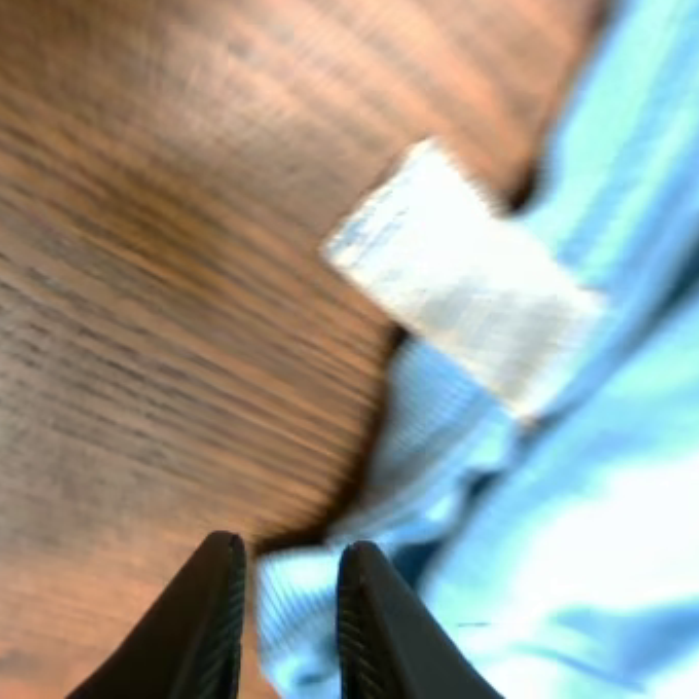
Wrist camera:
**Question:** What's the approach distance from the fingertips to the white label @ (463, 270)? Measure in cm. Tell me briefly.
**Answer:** Looks like 4.6 centimeters.

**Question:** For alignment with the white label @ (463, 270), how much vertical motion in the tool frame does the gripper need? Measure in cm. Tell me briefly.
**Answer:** Approximately 2.7 centimeters up.

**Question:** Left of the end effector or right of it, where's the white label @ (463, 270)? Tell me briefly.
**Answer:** Right!

